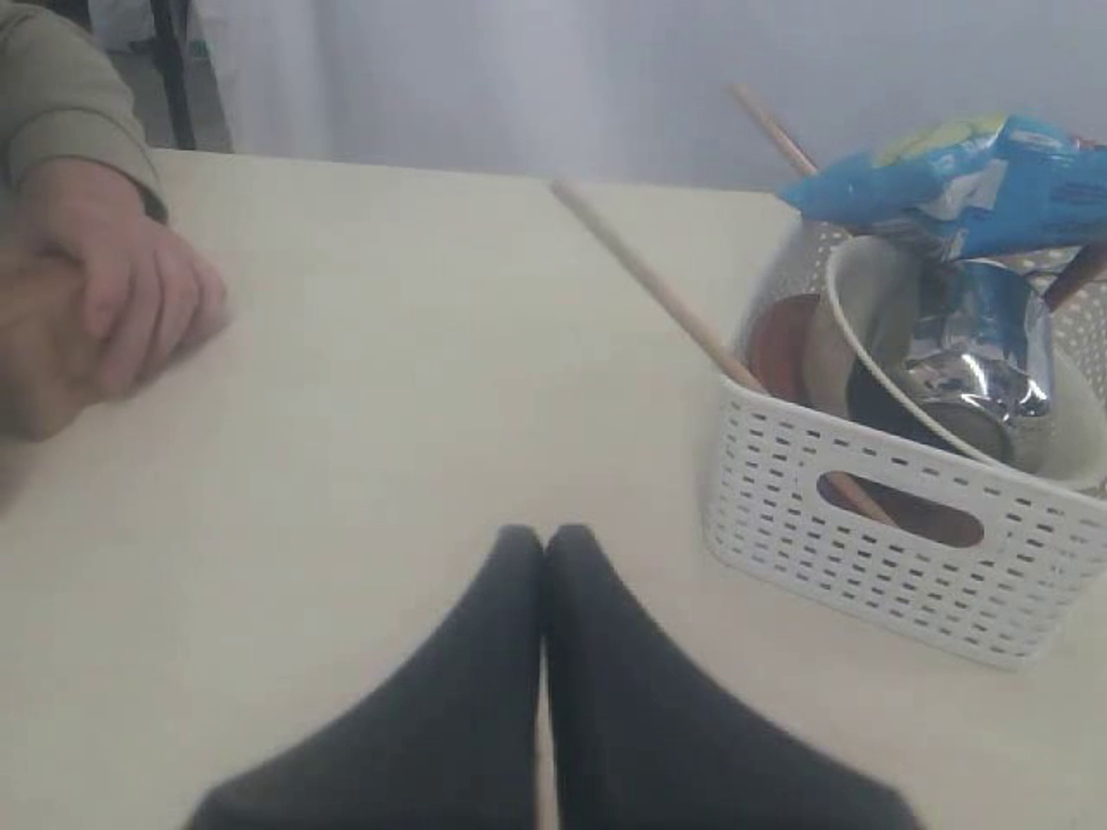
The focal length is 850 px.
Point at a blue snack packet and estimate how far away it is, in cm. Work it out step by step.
Position in the image: (993, 185)
Opposite edges: (938, 128), (954, 258)
Apparent size = sqrt((954 - 938)**2 + (258 - 128)**2) = 131 px
Real size ~ 5.0 cm
Depth = focal length * real size / apparent size = 850 * 5.0 / 131 = 32.4 cm
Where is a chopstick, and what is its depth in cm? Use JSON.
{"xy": [640, 268], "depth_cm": 56.6}
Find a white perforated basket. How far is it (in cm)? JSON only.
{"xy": [990, 600], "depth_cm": 31.1}
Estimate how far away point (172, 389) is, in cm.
43.7
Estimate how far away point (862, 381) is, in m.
0.316
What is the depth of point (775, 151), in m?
0.944
